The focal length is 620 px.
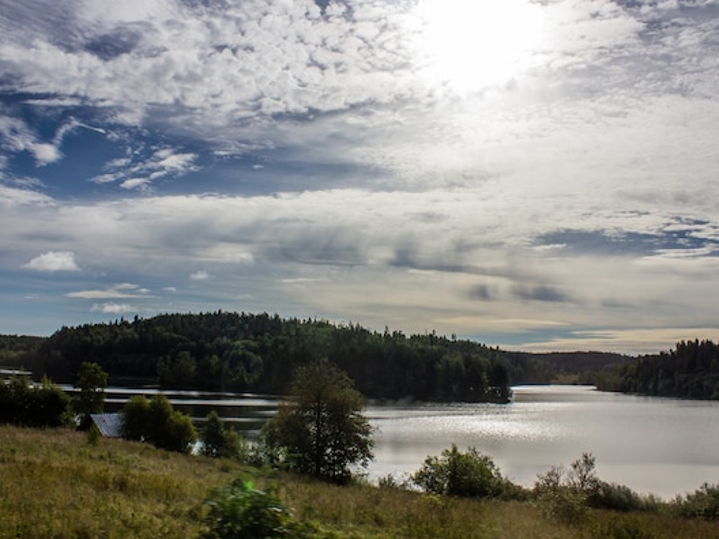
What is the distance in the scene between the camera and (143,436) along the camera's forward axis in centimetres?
4862

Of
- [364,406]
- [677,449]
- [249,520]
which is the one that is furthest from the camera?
[677,449]

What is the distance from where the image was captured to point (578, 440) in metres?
63.6

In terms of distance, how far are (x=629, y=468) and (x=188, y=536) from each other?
154 ft

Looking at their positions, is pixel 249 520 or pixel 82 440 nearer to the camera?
pixel 249 520

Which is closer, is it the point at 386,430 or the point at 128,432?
the point at 128,432

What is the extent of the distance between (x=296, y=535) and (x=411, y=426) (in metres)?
70.8

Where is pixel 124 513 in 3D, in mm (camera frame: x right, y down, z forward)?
(-3800, 3964, 10033)

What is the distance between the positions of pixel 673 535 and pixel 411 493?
10.5 metres

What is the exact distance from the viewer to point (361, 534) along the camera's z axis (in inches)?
451

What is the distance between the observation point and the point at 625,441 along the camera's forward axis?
63.8 meters

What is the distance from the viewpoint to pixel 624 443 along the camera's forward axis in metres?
62.7

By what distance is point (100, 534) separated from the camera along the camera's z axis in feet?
29.1

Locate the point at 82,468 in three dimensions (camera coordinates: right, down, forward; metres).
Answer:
(-6.37, 4.60, 14.27)

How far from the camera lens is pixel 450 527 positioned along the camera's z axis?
13390 millimetres

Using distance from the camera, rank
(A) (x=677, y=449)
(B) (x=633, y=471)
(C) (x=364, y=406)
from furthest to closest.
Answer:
(A) (x=677, y=449), (B) (x=633, y=471), (C) (x=364, y=406)

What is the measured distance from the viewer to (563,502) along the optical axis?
18.2 metres

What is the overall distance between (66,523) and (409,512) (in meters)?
8.64

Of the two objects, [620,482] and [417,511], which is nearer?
[417,511]

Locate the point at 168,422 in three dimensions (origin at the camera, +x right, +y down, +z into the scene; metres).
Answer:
(-15.09, 12.13, 48.92)

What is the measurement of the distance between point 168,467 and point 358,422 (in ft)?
55.4

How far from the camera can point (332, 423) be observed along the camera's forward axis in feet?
124

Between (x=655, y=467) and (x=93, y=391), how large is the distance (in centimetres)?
4981
